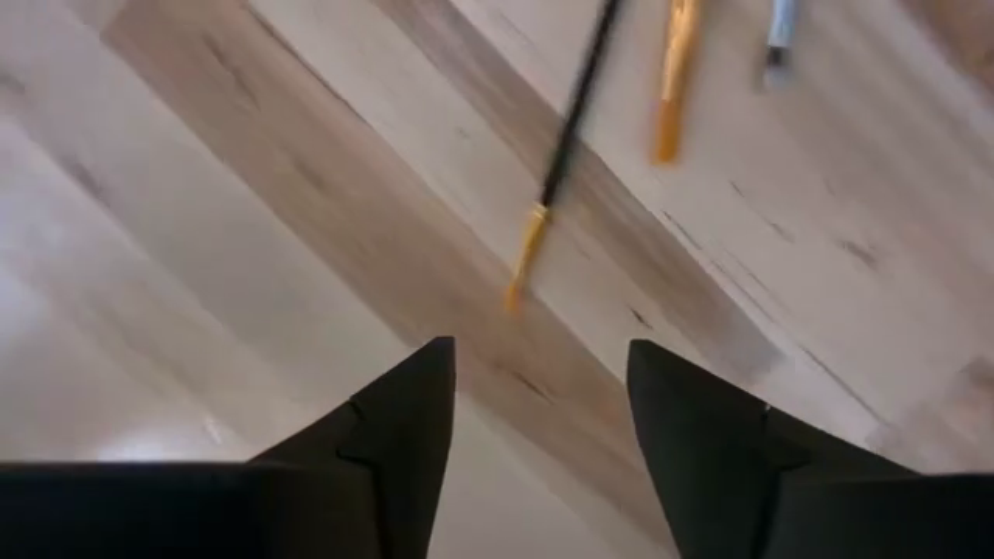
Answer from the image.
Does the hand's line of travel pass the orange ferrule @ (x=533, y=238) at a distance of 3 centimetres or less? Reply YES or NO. YES
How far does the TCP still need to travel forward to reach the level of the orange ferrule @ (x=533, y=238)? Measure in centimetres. 6.0 centimetres
